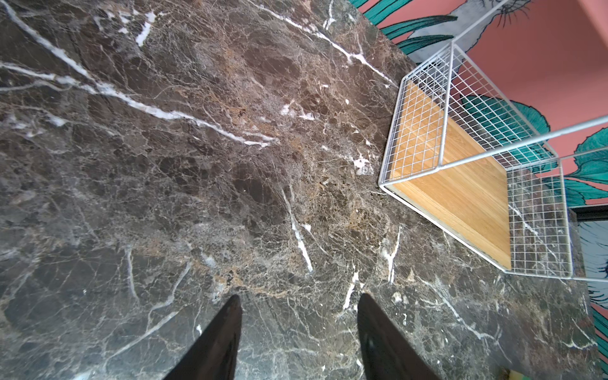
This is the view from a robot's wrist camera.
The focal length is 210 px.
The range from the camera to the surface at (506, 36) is 35.4 cm.
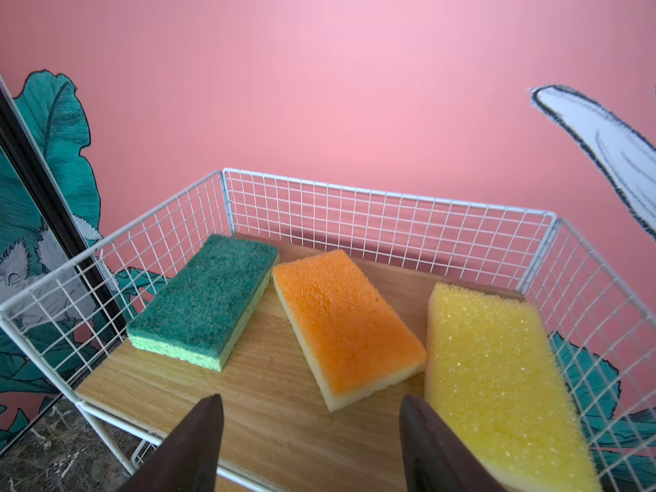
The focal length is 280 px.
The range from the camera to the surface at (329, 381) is 15.5 cm.
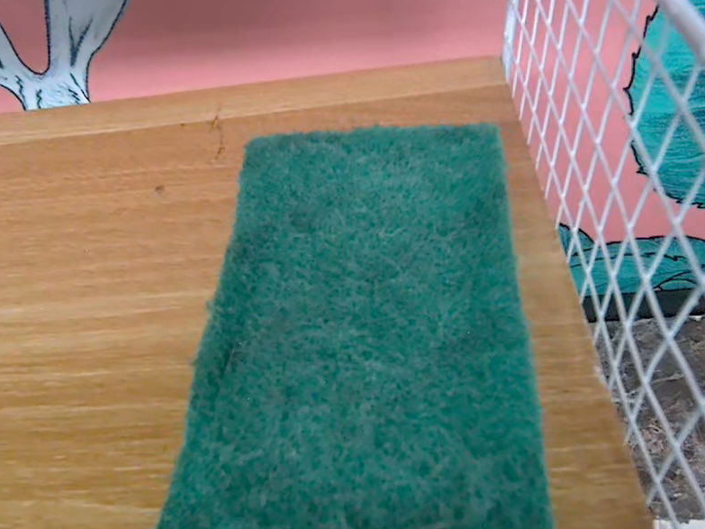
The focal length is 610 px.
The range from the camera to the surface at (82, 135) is 22.0 cm.
